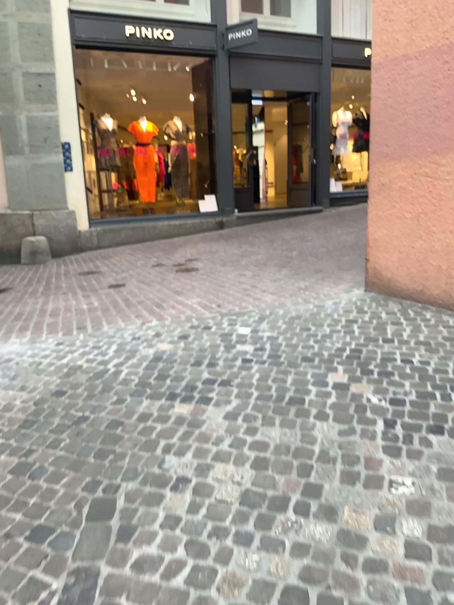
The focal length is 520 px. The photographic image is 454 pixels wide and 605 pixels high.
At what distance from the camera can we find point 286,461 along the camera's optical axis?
2293 mm

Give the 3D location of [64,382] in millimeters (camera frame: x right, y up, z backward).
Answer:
(-976, -481, -3132)

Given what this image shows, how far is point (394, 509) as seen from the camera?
198 centimetres

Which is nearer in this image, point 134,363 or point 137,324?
point 134,363

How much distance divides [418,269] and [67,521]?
3106 millimetres

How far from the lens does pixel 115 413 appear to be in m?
2.77

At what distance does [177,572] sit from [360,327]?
232 centimetres

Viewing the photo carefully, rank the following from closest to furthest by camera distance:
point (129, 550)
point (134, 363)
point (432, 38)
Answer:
point (129, 550) → point (134, 363) → point (432, 38)

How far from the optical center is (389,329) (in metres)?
3.59

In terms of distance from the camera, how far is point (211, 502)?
2094 mm

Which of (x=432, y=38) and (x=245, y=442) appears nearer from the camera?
(x=245, y=442)

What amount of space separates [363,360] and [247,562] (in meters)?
1.65

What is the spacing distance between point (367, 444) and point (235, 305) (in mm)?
2137

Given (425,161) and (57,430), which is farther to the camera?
(425,161)

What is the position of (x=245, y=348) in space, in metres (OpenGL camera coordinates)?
(0.12, -0.31, -3.44)

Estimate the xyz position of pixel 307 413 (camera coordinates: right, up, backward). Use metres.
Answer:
(0.41, -0.56, -2.64)

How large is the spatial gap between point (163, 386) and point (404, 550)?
159cm

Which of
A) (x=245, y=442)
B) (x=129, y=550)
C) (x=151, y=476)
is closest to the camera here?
(x=129, y=550)

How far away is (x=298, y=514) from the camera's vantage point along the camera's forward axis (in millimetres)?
1996

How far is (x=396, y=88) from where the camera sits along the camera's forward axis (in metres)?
3.91

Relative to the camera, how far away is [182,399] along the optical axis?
2861 mm

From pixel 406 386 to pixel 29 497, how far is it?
194 centimetres

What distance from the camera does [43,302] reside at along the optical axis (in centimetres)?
477
